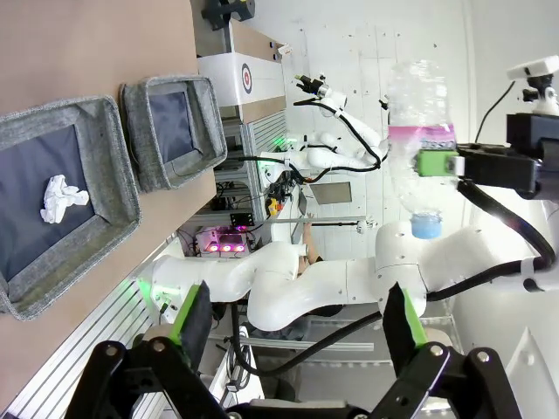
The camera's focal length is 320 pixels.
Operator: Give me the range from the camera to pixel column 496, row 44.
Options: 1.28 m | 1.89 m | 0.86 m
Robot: 1.89 m
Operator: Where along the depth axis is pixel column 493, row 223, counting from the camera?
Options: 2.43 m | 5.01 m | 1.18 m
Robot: 2.43 m
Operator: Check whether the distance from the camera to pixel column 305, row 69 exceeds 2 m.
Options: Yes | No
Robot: Yes
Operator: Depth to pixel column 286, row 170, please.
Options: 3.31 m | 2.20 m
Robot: 2.20 m
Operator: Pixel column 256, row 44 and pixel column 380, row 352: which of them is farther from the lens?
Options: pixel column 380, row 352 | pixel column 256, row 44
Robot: pixel column 380, row 352
